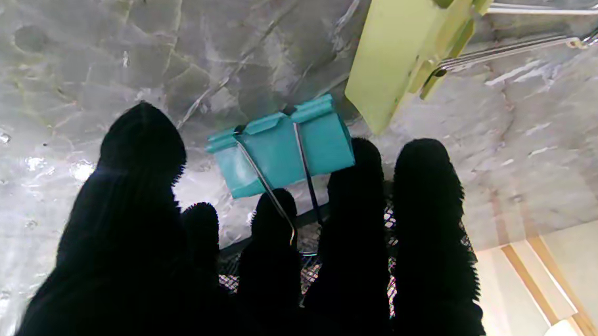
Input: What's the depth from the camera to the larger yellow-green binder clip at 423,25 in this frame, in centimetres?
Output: That's 8.9 centimetres.
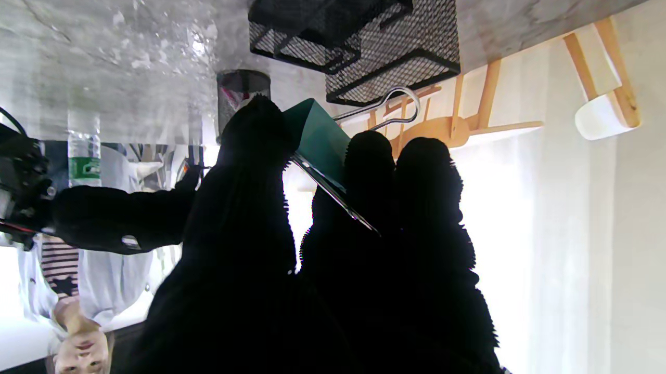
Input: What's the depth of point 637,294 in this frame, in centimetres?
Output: That's 25.0 centimetres.
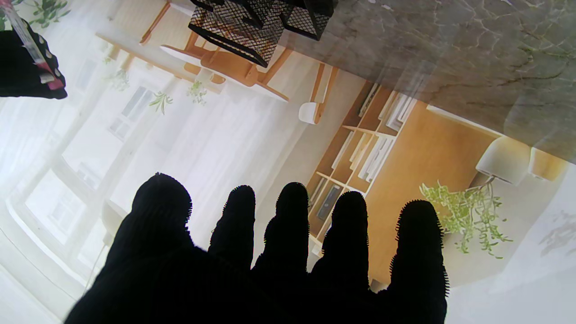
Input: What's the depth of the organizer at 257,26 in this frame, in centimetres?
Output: That's 28.5 centimetres.
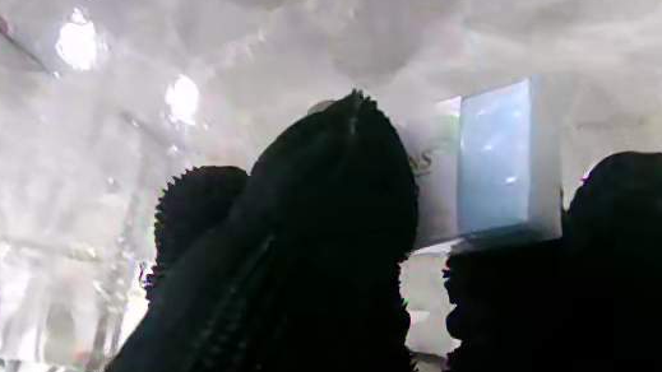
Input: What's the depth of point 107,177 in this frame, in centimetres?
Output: That's 18.9 centimetres.
